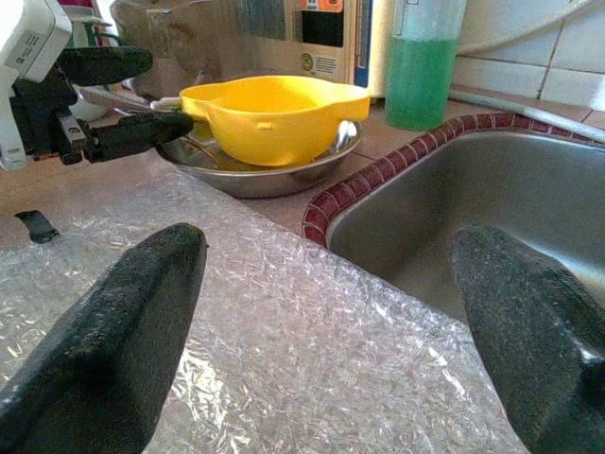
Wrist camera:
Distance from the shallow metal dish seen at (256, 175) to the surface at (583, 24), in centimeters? About 39.4 cm
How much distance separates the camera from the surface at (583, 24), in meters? About 0.395 m
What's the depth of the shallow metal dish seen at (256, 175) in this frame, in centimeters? About 25.3 cm
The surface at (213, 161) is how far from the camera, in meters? About 0.297 m
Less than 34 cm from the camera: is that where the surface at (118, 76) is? Yes
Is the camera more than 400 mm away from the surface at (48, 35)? No
